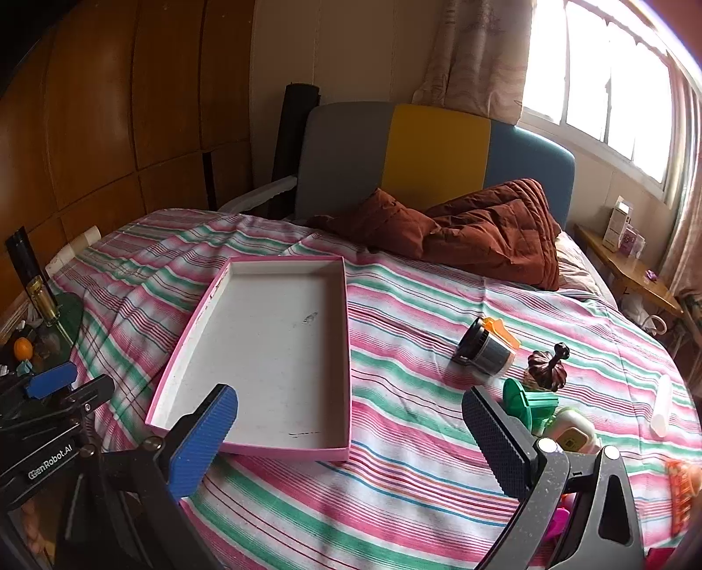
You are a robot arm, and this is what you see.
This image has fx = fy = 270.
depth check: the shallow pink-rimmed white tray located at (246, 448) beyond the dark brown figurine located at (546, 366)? no
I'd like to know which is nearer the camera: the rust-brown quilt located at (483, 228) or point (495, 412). point (495, 412)
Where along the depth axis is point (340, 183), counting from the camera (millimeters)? 1010
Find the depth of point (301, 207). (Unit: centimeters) 112.2
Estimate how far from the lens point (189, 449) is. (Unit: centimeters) 6.6
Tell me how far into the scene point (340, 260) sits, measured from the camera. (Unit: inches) 16.1
